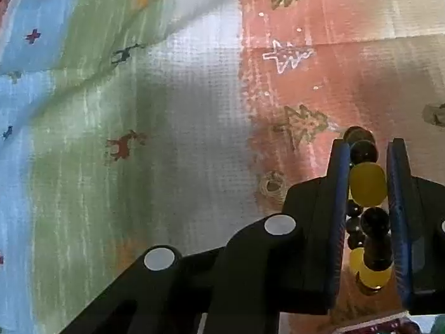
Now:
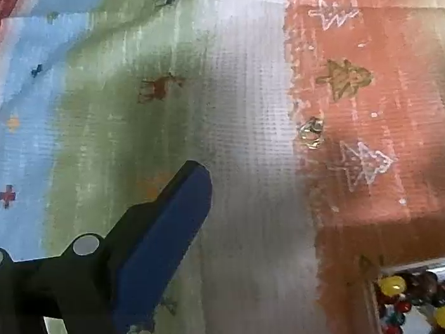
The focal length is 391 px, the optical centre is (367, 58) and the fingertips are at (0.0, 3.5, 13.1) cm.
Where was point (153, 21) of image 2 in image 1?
[109, 79]
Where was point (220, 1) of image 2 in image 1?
[175, 51]
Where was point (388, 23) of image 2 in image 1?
[344, 60]
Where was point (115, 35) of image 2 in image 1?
[75, 94]
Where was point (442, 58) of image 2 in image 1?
[401, 93]
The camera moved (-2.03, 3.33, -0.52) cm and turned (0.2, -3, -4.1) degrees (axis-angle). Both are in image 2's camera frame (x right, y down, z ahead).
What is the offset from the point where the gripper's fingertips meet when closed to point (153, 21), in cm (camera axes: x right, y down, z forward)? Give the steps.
In image 1: (109, 79)
Lens distortion: too large to triangulate
Estimated depth ≈ 27.9 cm
Right of the camera ≈ -17.2 cm
Down from the camera ≈ -3.0 cm
Offset = (right, down, depth) − fingertips = (-17.2, -3.0, 27.9) − (0.0, 3.5, 13.1) = (-17.2, -6.5, 14.8) cm
Is that point where the fingertips would close? no
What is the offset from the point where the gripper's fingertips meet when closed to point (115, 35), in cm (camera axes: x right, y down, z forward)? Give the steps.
In image 1: (75, 94)
Lens distortion: too large to triangulate
Estimated depth ≈ 27.2 cm
Right of the camera ≈ -20.6 cm
Down from the camera ≈ -1.9 cm
Offset = (right, down, depth) − fingertips = (-20.6, -1.9, 27.2) − (0.0, 3.5, 13.1) = (-20.6, -5.4, 14.1) cm
Is that point where the fingertips would close? no
